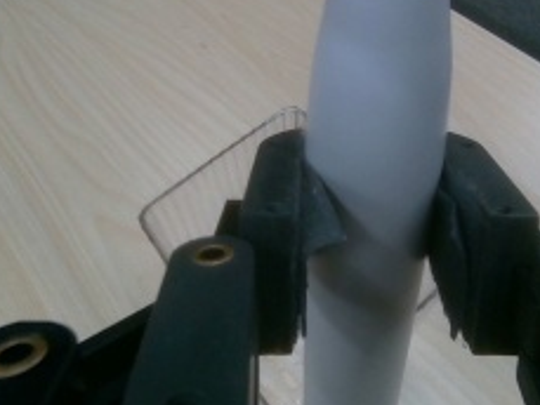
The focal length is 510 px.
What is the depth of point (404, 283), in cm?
9.9
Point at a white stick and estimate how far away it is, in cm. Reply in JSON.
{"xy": [383, 52], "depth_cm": 7.7}
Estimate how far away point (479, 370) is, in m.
0.286
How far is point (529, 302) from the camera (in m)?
0.073
